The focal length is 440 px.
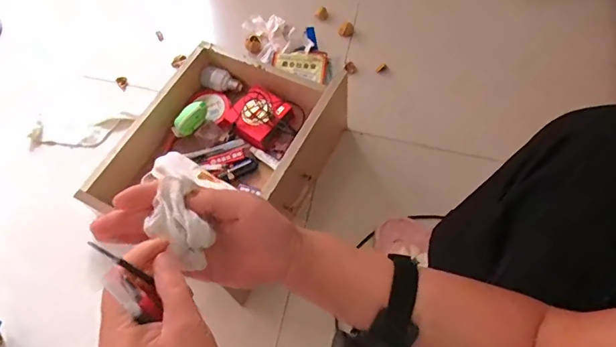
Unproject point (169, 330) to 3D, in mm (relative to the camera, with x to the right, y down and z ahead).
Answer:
(-87, 99, 278)

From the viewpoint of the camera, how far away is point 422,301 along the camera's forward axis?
36.9 centimetres

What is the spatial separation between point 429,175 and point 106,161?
1.910 feet

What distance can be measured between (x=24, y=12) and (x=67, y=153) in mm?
421

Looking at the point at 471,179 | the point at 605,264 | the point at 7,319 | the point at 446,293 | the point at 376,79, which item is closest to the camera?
the point at 446,293

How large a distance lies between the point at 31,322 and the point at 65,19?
0.646m

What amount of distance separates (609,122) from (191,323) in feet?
1.211

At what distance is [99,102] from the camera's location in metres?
0.870

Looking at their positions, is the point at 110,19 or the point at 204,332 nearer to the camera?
the point at 204,332

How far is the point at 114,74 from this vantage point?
89.8cm

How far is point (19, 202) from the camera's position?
2.607 feet

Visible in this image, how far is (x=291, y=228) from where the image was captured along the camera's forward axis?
0.362 m

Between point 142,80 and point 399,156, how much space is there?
0.539m

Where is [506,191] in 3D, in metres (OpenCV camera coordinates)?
(0.196, 0.018, 0.436)

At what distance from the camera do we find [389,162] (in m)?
0.856

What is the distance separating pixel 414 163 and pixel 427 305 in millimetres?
514

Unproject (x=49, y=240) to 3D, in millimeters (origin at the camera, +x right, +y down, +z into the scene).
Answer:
(-450, 117, 771)

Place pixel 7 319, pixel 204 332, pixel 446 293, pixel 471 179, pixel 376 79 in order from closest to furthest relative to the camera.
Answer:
pixel 204 332
pixel 446 293
pixel 7 319
pixel 471 179
pixel 376 79

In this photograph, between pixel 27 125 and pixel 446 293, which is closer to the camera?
pixel 446 293

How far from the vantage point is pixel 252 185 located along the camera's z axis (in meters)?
0.777

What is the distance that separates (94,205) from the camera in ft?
2.393

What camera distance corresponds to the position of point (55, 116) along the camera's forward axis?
84.6 cm

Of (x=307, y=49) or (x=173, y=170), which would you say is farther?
(x=307, y=49)
